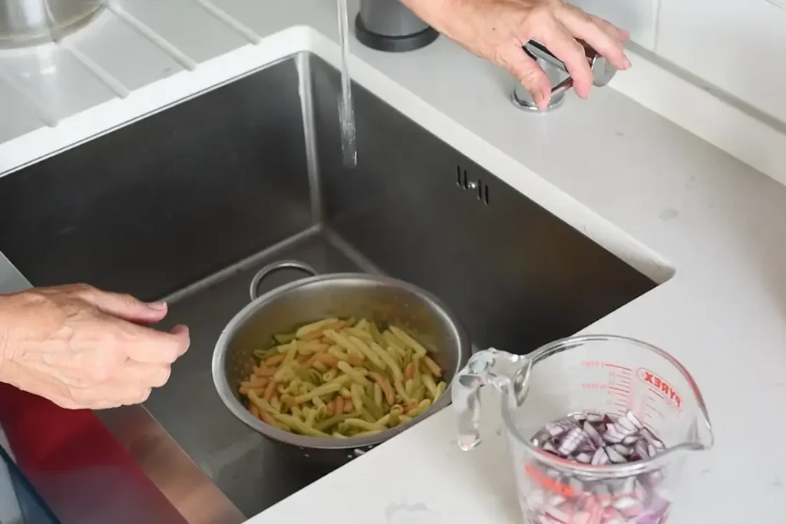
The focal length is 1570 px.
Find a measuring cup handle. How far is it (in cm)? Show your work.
Position in the image: (480, 378)
Edges: (458, 445), (510, 353)
Span in pixels = √((510 − 458)² + (445 − 353)²) = 106 px
Actual span ≈ 7.2 cm
Depth = focal length × actual span / span in pixels = 1570 × 7.2 / 106 = 106.6 cm
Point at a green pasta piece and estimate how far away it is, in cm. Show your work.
Position in the image: (298, 425)
Edges: (273, 414), (328, 436)
Span in pixels = √((328 − 273)² + (436 − 414)²) = 59 px
Actual span ≈ 5.2 cm
Depth = focal length × actual span / span in pixels = 1570 × 5.2 / 59 = 138.4 cm
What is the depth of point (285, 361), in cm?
145.2
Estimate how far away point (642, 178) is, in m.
1.332
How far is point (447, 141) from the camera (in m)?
1.434
